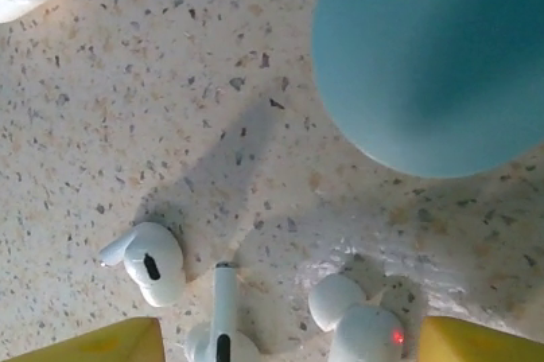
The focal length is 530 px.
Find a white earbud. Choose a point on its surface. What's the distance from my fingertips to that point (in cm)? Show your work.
Where the fingertips would meet: pixel (289, 345), depth ≈ 9.3 cm
White earbud: pixel (150, 250), depth ≈ 13.6 cm
Forward = object depth - fingertip depth = 13.6 - 9.3 = 4.3 cm
Right of the fingertips ≈ -3.5 cm
Down from the fingertips ≈ -0.8 cm
Straight-line distance = sqrt(forward^2 + right^2 + down^2) = sqrt(4.3^2 + (-3.5)^2 + (-0.8)^2) = 5.6 cm
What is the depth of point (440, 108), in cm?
7.4
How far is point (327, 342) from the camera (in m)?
0.126
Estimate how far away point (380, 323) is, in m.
0.106
